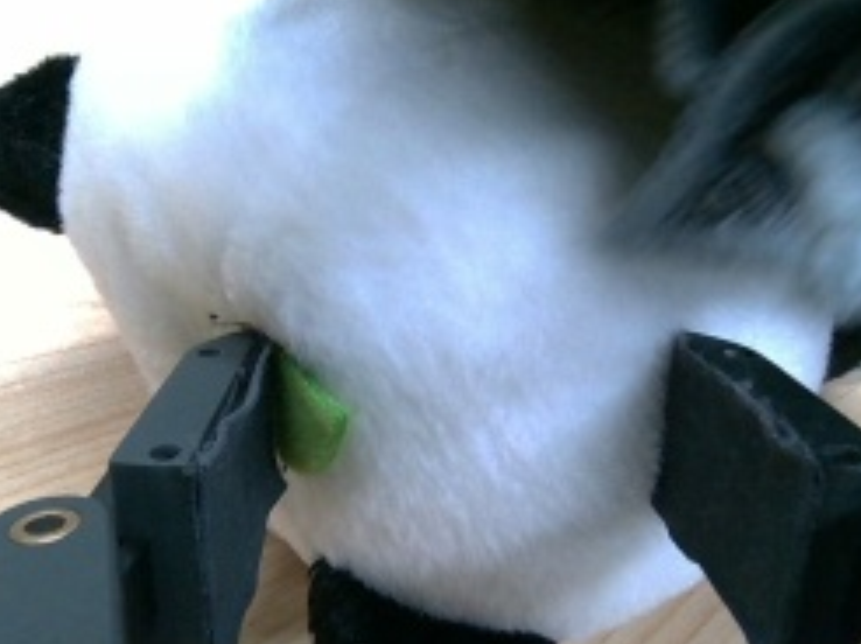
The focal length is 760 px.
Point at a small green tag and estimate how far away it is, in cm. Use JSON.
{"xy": [313, 418], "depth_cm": 9.4}
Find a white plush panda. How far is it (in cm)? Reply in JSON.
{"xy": [453, 309], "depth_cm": 10.0}
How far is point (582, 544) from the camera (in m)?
0.11
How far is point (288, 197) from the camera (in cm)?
10.4
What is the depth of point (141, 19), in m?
0.12
